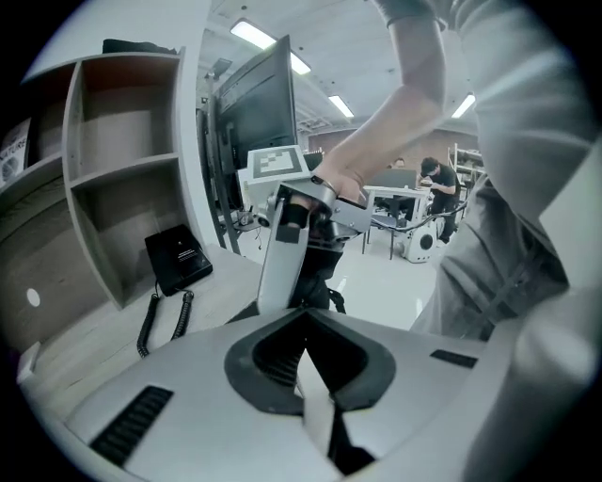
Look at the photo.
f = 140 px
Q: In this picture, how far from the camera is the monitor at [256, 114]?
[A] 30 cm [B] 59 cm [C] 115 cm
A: [B]
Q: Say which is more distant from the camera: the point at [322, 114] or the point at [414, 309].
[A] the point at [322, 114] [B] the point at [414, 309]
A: [A]
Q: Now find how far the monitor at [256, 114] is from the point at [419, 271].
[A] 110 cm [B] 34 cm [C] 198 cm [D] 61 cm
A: [C]
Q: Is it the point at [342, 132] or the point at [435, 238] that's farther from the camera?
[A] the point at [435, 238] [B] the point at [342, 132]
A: [B]
